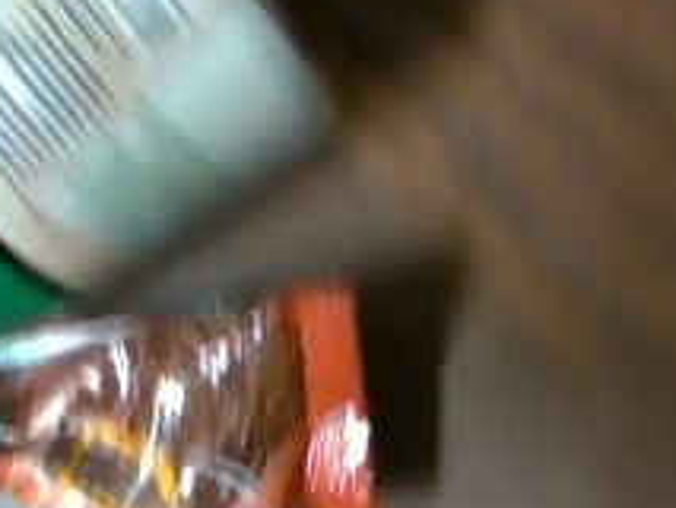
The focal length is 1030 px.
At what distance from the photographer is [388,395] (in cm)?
20.7

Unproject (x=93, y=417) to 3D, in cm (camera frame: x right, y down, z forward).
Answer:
(-4.5, 3.1, 18.7)

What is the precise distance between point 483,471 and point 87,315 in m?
0.086

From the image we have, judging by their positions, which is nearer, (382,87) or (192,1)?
(192,1)

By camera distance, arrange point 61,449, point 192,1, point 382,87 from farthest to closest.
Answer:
1. point 382,87
2. point 61,449
3. point 192,1

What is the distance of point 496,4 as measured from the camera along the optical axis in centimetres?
20.9

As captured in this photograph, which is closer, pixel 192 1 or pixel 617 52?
pixel 192 1

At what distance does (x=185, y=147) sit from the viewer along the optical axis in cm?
16.3

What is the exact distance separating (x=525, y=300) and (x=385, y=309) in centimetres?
2.6

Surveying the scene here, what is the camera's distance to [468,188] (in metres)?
0.207

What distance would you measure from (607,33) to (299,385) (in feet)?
0.278

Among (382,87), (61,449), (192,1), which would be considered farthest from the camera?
(382,87)

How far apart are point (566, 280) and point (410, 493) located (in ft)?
0.162

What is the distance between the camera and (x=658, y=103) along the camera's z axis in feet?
0.663

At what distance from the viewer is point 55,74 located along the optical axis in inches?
6.12

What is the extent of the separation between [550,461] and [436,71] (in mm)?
77

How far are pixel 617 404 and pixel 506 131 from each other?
5.4 centimetres

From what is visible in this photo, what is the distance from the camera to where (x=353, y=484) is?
0.188m

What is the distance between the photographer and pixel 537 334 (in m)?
0.203

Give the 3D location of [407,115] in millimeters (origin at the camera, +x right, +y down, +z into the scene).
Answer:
(12, -26, 210)

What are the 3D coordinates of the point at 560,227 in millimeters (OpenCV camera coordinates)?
(39, -5, 204)

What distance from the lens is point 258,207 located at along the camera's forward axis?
21.4 cm

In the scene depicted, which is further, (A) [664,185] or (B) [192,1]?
(A) [664,185]
